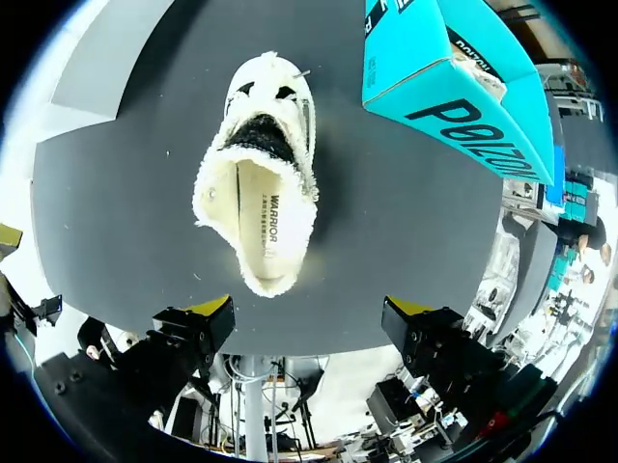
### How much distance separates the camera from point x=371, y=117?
23.1 cm or so.

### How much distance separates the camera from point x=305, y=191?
13.4 cm or so.

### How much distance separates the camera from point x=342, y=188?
24.9 cm or so.

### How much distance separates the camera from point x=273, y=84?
13.9 cm or so.

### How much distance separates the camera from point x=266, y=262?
22.8 cm or so.

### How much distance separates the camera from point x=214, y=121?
19.9 cm or so.

